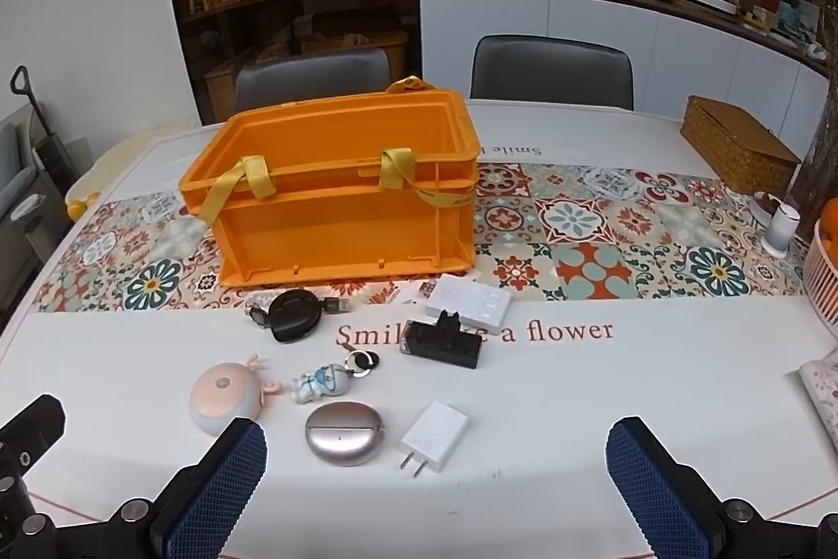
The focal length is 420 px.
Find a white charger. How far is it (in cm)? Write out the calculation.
Pixel: (434, 436)
Edge pixels: (410, 427), (451, 454)
Size in the image = √((451 − 410)² + (454 − 427)²) = 49 px
Actual size ≈ 3.7 cm
Distance from the camera = focal length × actual size / size in the image = 420 × 3.7 / 49 = 31.7 cm
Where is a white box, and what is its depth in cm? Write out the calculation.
Pixel: (470, 300)
Edge pixels: (429, 294), (506, 312)
Size in the image = √((506 − 429)² + (312 − 294)²) = 79 px
Actual size ≈ 7.6 cm
Distance from the camera = focal length × actual size / size in the image = 420 × 7.6 / 79 = 40.4 cm
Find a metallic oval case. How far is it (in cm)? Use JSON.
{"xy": [344, 434], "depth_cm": 30.1}
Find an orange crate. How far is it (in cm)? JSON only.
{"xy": [336, 202], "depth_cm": 38.2}
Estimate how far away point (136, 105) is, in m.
1.44
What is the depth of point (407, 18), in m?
1.47
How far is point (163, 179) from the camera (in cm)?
65.9
